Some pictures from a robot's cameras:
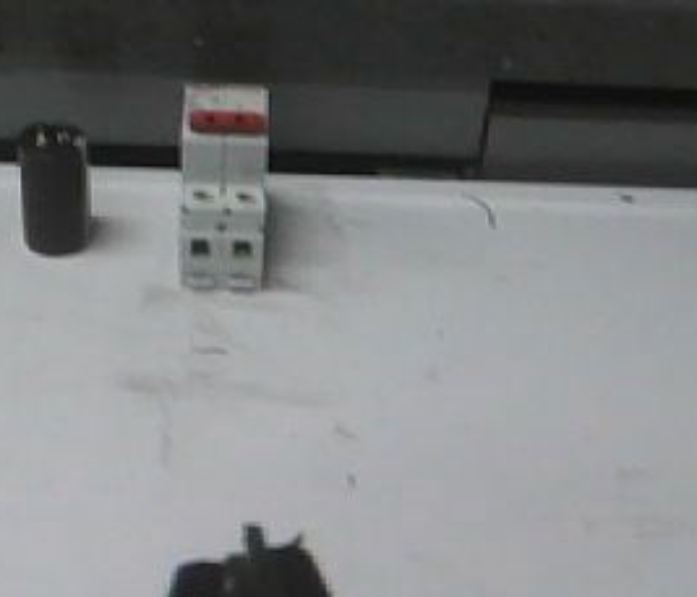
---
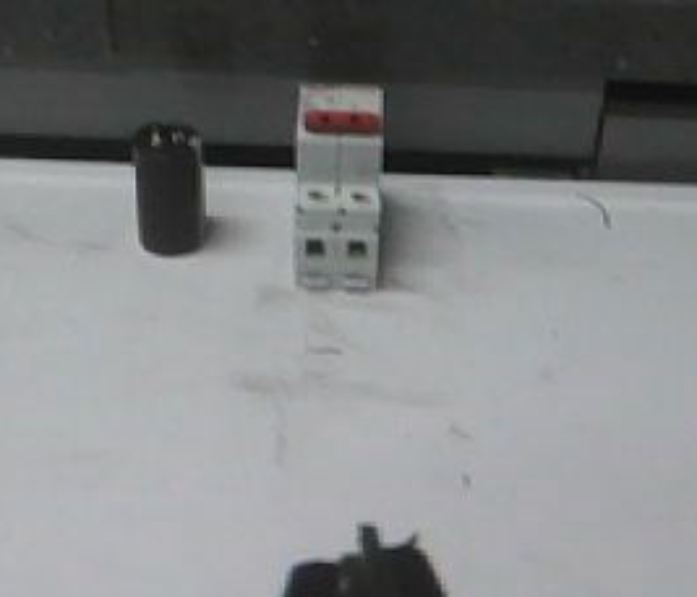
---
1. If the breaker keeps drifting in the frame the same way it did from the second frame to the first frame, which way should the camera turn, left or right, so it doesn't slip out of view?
left
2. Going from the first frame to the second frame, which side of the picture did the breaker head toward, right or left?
right
